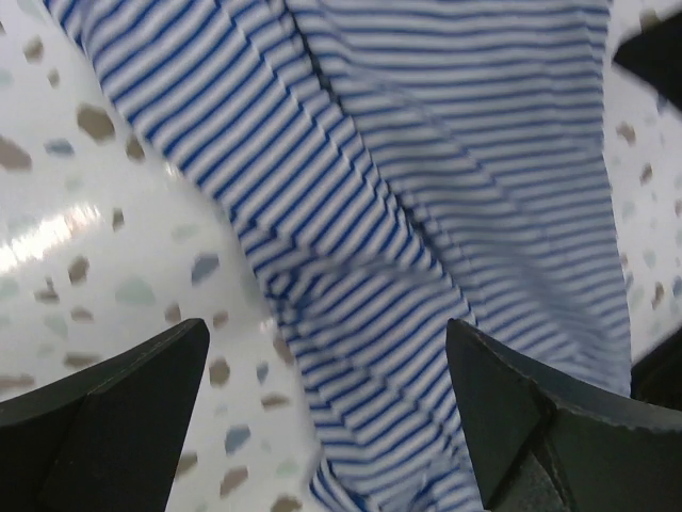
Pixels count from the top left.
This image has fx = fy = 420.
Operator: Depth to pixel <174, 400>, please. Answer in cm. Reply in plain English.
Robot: That's 11.8 centimeters.
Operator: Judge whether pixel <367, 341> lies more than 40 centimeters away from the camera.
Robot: No
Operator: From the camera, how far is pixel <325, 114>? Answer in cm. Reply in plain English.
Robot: About 21.1 centimeters from the camera.
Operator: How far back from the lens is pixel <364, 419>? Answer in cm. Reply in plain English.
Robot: About 23.5 centimeters.
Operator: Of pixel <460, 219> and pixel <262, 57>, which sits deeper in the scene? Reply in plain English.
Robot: Pixel <460, 219>, it's more distant.
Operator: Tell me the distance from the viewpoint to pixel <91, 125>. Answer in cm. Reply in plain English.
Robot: Around 20.3 centimeters.
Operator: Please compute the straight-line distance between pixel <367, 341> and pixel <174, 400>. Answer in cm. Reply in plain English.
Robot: ~12.6 centimeters
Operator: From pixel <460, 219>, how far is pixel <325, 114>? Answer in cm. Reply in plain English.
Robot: 10.2 centimeters or so.
